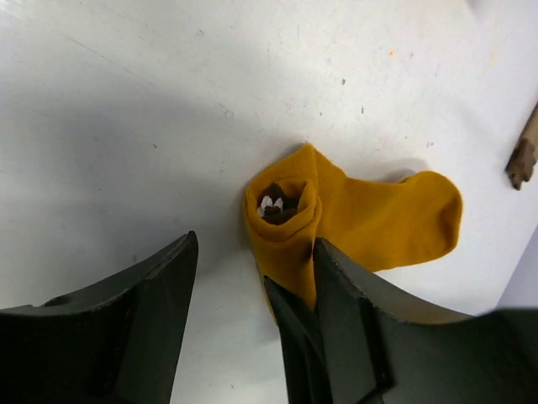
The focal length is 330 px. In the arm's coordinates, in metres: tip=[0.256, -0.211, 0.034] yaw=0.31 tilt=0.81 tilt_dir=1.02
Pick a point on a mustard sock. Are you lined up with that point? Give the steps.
Mustard sock: pixel (387, 226)
Where the gripper would land if it went straight down: (223, 222)
Offset right in the image: about 0.128 m
Offset up in the image: about -0.034 m
Image right, in the arm's axes = (cos(yaw), sin(yaw)) = (cos(0.31), sin(0.31)) = (0.952, 0.305)
Image up, in the arm's axes = (-sin(yaw), cos(yaw)) = (-0.305, 0.952)
Move = offset right * image right + offset up * image up = 0.128 * (0.952, 0.305) + (-0.034) * (-0.305, 0.952) = (0.132, 0.007) m
Goal = tip + move = (0.256, -0.211) + (0.132, 0.007) = (0.388, -0.204) m
Length of the move = sqrt(0.132^2 + 0.007^2) = 0.132 m
Lined up (within 0.02 m)? 0.132 >= 0.02, so no
